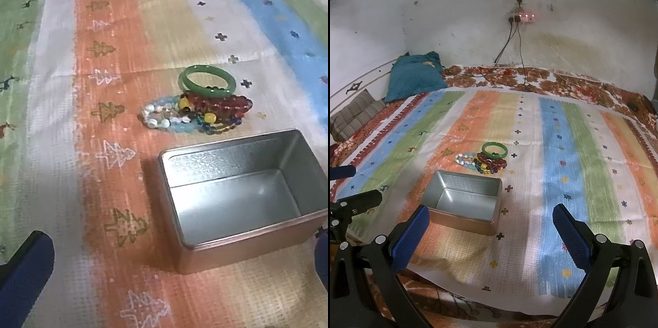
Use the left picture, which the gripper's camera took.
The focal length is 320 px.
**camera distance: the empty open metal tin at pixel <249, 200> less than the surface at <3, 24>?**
yep

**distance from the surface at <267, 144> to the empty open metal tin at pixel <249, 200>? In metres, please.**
0.06 metres

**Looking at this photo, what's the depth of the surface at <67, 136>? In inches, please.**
14 inches

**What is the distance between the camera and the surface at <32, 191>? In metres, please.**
0.31 metres

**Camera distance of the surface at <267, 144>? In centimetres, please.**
30 centimetres

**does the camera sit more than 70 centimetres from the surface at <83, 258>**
nope

